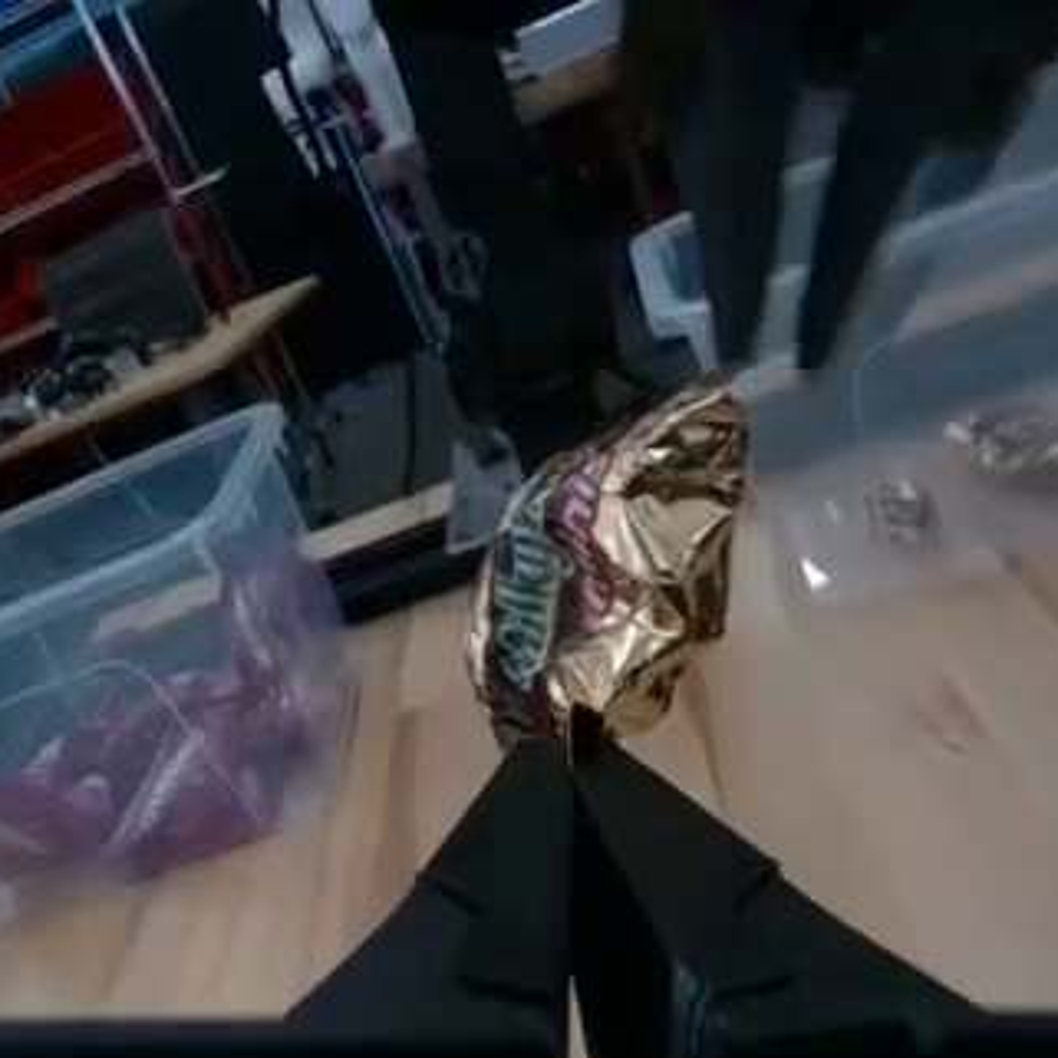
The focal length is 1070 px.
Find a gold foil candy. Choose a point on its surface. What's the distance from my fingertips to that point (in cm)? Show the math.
Where the fingertips would meet: at (547, 789), depth ≈ 11.0 cm
Gold foil candy: at (614, 578), depth ≈ 11.4 cm
Ahead = object depth - fingertip depth = 11.4 - 11.0 = 0.4 cm
Right of the fingertips ≈ 0.8 cm
Down from the fingertips ≈ -2.2 cm
Distance = sqrt(ahead^2 + right^2 + down^2) = sqrt(0.4^2 + 0.8^2 + (-2.2)^2) = 2.4 cm
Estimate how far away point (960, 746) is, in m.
0.36
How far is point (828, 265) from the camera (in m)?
0.17
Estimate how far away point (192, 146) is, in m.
3.34
